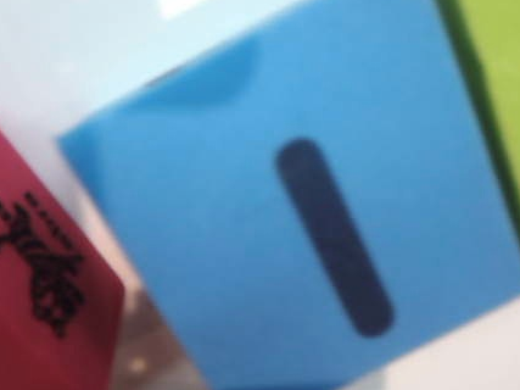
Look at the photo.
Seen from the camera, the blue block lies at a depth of 6.9 centimetres.
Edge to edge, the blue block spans 4.6 centimetres.
